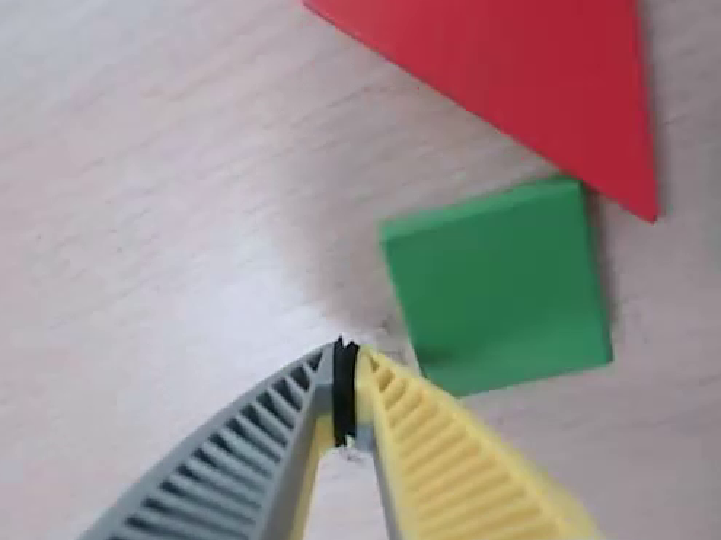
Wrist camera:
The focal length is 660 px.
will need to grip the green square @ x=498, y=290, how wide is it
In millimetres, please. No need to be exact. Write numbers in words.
Thirty-seven millimetres.
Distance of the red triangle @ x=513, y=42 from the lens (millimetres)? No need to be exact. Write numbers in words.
One hundred five millimetres.
